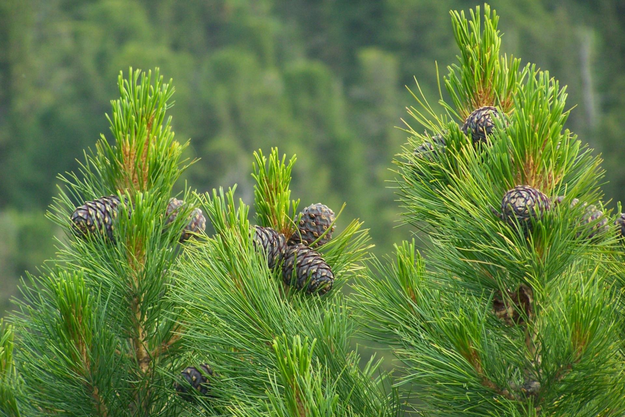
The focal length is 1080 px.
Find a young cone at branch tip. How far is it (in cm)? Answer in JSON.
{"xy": [523, 206], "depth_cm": 116.6}
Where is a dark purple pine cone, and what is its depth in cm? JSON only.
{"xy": [96, 217], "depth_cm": 129.2}
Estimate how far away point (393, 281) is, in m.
1.337
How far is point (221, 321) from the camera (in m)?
1.209
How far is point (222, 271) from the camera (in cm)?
123.1
